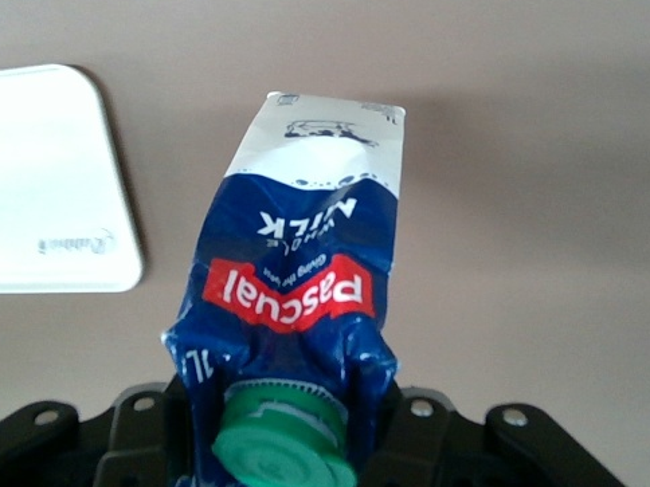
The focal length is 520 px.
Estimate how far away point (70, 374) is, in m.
0.575
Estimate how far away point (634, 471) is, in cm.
48.2
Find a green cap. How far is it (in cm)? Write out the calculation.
Pixel: (286, 439)
Endpoints: (216, 437), (345, 437)
Apparent size = 345 − 216 = 129 px
Real size ≈ 3.0 cm
Depth = focal length × real size / apparent size = 520 × 3.0 / 129 = 12.1 cm
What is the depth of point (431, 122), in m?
0.406
